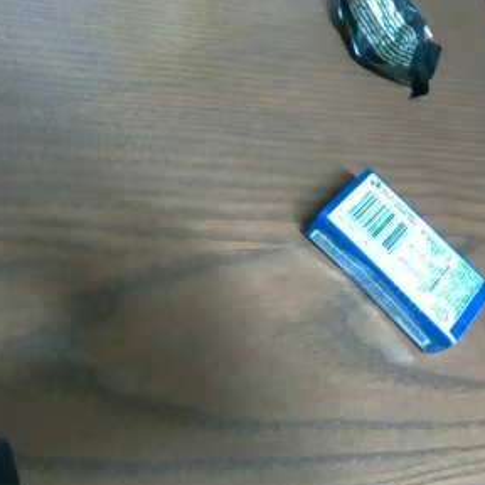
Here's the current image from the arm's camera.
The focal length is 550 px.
I want to know how far the small blue box @ (373, 234) is from the camera. Answer in centimeters.
22.5 cm

Is the small blue box @ (373, 234) more than 2 cm wide, edge to edge?
yes

How long would the small blue box @ (373, 234) be if I held it up to a ruler, in centimeters?
7.4 cm

